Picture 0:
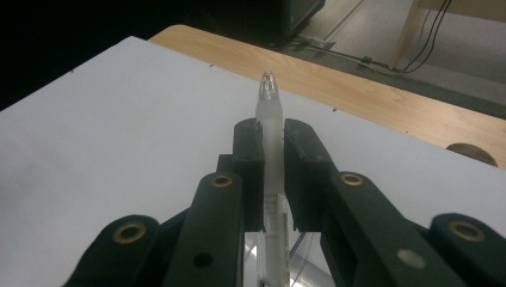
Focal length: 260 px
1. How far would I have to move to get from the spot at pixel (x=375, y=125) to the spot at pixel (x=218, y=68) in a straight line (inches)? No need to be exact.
9 inches.
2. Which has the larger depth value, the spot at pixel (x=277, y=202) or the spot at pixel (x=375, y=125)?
The spot at pixel (x=375, y=125).
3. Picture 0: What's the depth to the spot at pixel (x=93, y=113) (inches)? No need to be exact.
14 inches.
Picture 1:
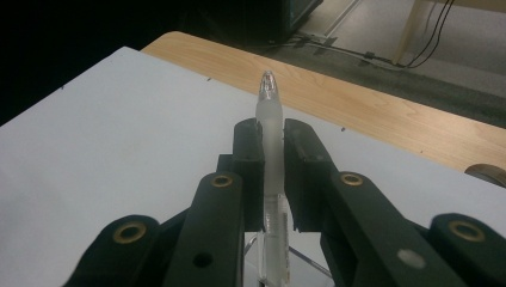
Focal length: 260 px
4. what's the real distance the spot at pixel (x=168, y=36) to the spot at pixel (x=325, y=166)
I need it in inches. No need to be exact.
20 inches.
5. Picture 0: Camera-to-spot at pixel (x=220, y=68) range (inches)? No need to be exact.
16 inches.
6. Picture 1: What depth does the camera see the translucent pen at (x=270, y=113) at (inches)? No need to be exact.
4 inches.
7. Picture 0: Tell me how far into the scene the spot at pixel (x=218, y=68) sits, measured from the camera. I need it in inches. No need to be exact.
16 inches.
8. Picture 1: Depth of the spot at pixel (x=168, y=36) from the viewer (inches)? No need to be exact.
20 inches.
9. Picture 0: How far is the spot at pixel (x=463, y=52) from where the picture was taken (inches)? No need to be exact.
58 inches.
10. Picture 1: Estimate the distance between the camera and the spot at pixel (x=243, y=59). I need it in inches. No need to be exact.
17 inches.
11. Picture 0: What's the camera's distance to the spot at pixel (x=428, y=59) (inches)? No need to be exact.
57 inches.
